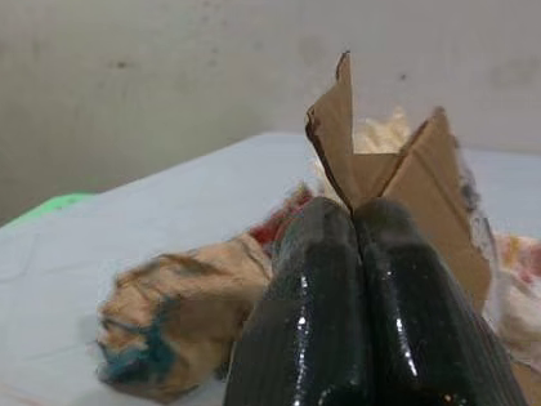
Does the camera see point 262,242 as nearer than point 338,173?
No

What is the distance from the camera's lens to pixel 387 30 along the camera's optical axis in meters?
0.860

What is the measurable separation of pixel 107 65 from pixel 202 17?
0.242 meters

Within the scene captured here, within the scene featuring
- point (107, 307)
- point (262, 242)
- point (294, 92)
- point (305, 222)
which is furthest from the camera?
point (294, 92)

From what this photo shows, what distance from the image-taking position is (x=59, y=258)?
422mm

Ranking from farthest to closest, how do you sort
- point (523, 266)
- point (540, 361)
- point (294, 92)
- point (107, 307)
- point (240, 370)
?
point (294, 92) > point (523, 266) > point (107, 307) > point (540, 361) > point (240, 370)

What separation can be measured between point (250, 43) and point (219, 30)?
0.211 ft

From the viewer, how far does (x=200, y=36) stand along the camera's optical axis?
37.96 inches

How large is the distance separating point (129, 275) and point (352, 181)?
0.230 m

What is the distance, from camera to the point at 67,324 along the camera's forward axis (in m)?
0.330

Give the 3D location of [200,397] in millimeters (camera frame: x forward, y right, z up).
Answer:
(266, -35, -98)

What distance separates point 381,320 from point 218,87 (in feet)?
3.121

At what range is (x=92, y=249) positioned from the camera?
439 millimetres

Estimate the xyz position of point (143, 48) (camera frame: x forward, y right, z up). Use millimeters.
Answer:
(1017, -245, 301)

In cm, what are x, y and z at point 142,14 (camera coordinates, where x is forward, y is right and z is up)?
(99.5, -24.3, 35.9)

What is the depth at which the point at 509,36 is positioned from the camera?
82.8 cm

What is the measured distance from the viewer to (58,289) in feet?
1.224

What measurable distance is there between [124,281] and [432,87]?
0.709 metres

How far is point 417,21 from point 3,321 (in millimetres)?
760

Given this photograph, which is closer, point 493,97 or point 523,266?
point 523,266

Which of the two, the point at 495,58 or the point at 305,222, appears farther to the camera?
the point at 495,58

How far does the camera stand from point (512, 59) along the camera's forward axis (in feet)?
2.735

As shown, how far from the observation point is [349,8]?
86.6 cm
